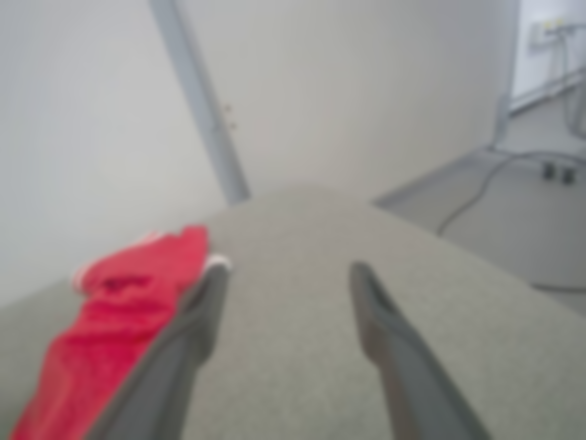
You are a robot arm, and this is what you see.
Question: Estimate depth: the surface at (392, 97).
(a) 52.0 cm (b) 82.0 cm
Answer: (b) 82.0 cm

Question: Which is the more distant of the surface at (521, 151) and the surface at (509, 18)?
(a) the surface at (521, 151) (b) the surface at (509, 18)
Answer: (a) the surface at (521, 151)

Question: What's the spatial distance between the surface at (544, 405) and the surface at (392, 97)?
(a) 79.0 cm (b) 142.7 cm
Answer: (a) 79.0 cm

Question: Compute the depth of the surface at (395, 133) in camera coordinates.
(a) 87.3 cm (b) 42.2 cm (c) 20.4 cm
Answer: (a) 87.3 cm

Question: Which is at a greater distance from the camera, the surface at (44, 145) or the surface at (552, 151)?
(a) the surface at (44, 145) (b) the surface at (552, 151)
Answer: (b) the surface at (552, 151)

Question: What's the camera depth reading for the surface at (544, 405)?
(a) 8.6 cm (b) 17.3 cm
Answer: (b) 17.3 cm

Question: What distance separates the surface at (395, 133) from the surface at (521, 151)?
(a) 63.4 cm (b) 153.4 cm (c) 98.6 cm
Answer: (a) 63.4 cm

